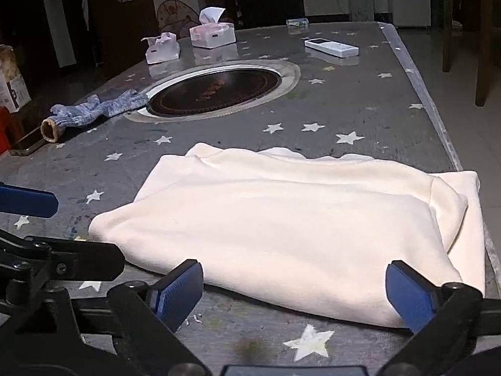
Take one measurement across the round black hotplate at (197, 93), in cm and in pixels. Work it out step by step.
True size ≈ 23.7 cm
Edges: (147, 105), (280, 76)
Apparent size = √((280 - 147)² + (105 - 76)²) = 136 px
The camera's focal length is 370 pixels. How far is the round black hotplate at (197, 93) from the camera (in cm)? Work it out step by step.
Depth = focal length × true size / apparent size = 370 × 23.7 / 136 = 64.5 cm
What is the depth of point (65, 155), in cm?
45.4
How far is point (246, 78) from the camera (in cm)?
64.1
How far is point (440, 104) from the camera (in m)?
2.137
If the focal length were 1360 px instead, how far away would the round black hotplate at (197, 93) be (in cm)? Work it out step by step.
Depth = focal length × true size / apparent size = 1360 × 23.7 / 136 = 237.0 cm
